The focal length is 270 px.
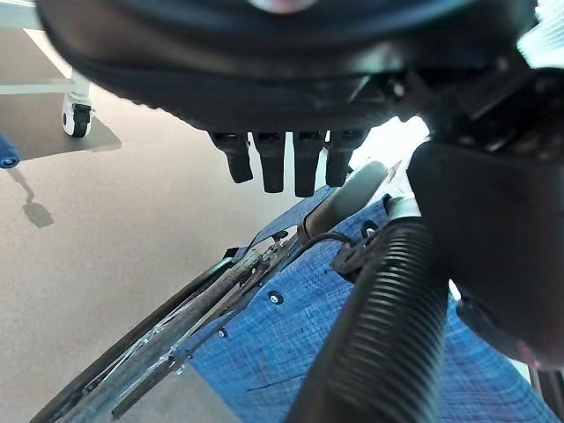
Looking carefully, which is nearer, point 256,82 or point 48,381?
point 256,82

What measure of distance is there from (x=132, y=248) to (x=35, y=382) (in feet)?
1.072

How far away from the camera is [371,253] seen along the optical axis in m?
0.081

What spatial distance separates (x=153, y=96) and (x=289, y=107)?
1.30 inches

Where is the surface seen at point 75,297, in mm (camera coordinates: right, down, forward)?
(-482, 171, 582)

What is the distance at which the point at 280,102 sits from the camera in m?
0.067

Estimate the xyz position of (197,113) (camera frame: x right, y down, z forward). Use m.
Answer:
(-0.027, -0.030, 0.075)

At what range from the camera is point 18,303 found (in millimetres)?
522

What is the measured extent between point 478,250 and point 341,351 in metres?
0.038

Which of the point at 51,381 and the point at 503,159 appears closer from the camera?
the point at 503,159

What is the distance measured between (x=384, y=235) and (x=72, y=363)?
2.292 feet

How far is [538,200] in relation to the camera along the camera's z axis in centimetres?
4.4

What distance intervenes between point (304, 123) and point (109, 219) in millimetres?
807

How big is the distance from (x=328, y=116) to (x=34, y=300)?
2.427 ft

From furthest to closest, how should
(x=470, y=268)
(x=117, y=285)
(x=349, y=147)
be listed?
(x=117, y=285) > (x=349, y=147) > (x=470, y=268)

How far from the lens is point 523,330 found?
0.200ft

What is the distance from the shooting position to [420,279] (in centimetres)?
6.2

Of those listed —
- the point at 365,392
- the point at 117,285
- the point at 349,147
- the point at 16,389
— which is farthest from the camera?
the point at 117,285

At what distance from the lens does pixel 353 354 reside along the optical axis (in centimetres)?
4.7

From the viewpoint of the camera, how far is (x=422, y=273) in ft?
0.211

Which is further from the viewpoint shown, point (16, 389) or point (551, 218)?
point (16, 389)

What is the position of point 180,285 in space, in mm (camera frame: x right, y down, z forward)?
(-313, 179, 729)

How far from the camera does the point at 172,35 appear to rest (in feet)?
0.149
